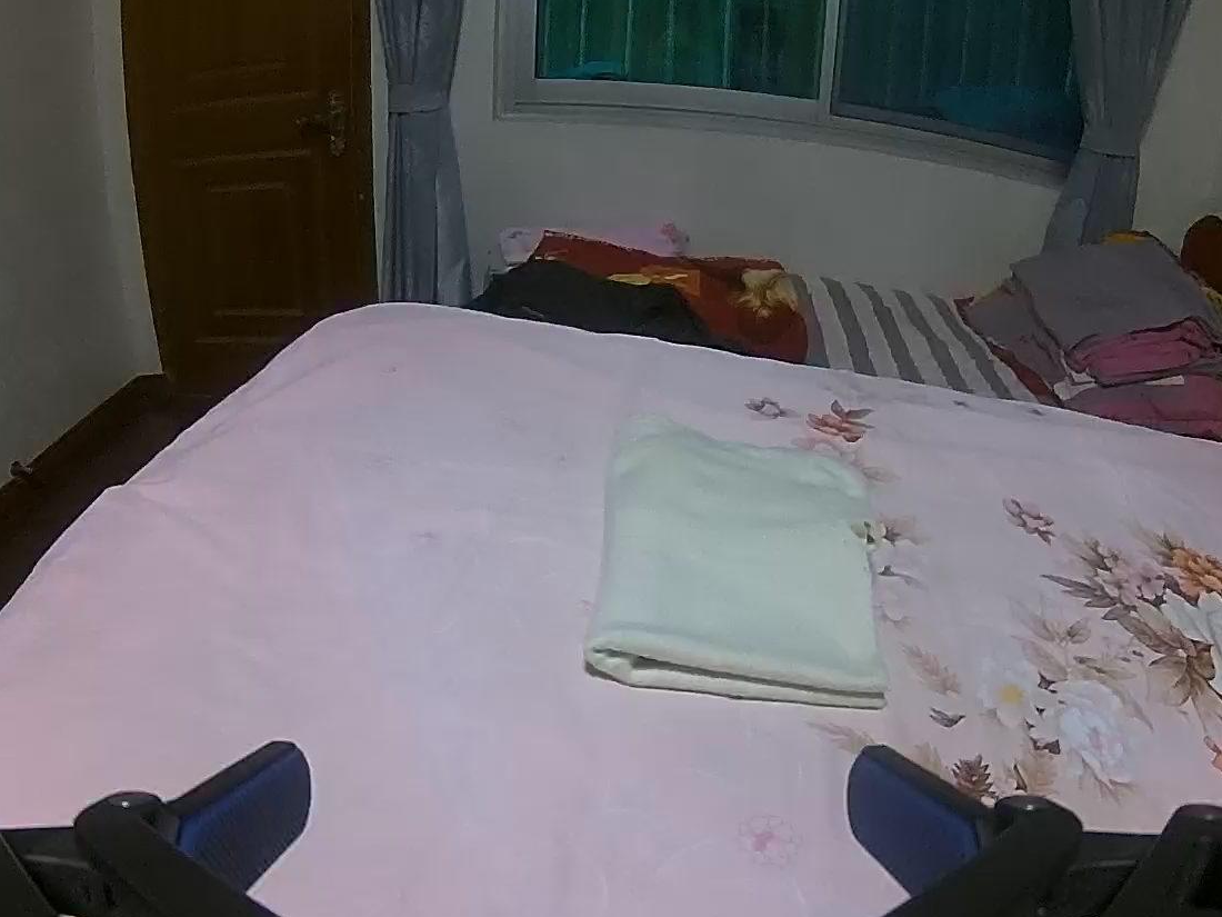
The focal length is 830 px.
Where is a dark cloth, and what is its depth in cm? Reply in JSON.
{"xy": [543, 290], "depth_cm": 142.5}
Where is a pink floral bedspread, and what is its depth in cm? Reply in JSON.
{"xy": [358, 566], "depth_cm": 53.9}
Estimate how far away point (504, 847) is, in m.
0.376
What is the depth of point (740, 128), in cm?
197.4
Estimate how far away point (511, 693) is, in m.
0.461
